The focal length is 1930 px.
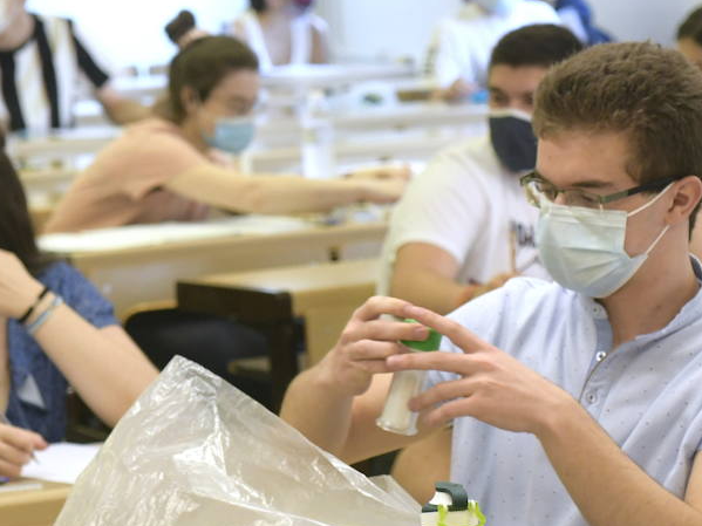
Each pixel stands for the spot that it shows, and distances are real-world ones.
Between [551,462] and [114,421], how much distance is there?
3.60 feet

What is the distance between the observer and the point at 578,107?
2.00m

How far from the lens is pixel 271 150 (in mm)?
6048

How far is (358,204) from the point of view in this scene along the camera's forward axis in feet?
15.9

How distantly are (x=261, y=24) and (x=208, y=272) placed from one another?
17.4ft

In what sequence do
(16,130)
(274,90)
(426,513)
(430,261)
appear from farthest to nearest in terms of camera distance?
1. (274,90)
2. (16,130)
3. (430,261)
4. (426,513)

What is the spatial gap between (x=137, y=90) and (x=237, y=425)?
6605mm

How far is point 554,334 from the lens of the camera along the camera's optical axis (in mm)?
2107

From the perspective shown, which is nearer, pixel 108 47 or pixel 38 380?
pixel 38 380

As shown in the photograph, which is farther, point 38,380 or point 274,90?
point 274,90

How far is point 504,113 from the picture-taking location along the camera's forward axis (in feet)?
11.7

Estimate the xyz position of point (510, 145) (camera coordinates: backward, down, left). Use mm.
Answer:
(-3562, -215, -292)

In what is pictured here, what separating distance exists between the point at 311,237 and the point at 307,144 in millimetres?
1393

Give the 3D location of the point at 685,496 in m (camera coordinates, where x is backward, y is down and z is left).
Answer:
(-1.91, 0.23, -0.33)

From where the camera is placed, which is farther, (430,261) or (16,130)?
(16,130)

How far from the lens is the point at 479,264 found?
3.64 metres

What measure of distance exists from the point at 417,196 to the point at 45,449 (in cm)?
120

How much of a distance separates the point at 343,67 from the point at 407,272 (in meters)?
6.19

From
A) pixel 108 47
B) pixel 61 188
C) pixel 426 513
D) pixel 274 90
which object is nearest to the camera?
pixel 426 513

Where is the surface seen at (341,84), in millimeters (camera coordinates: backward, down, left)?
(-9005, -824, 44)

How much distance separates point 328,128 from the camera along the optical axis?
20.5 ft

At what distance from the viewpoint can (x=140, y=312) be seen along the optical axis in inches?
170

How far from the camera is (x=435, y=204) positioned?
11.8 feet
